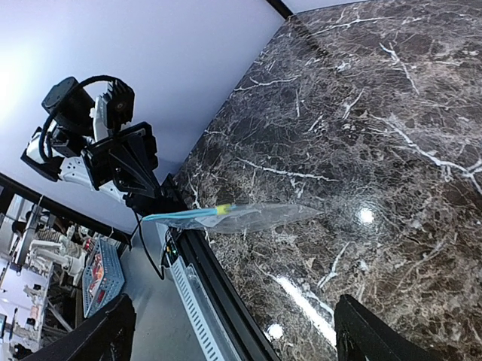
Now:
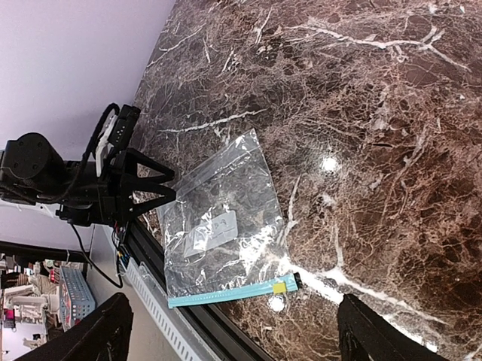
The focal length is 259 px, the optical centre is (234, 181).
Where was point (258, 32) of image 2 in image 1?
[347, 109]
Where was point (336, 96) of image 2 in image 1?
[392, 191]
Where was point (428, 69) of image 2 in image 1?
[464, 194]
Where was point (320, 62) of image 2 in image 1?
[389, 158]
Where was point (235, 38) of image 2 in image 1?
[326, 104]
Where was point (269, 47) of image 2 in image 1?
[353, 127]
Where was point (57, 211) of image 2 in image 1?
[125, 196]
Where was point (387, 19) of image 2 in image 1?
[449, 140]
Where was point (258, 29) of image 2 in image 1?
[348, 106]
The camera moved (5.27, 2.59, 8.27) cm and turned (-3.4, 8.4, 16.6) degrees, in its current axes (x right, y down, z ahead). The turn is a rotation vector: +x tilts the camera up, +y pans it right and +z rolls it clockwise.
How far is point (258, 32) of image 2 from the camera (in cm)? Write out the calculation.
Match in image 1: (347, 109)
Lens distortion: too large to triangulate
Depth by eye ~ 33.1 cm
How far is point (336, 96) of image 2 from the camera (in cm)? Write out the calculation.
Match in image 1: (392, 191)
Lens distortion: too large to triangulate
Depth by eye ~ 22.7 cm
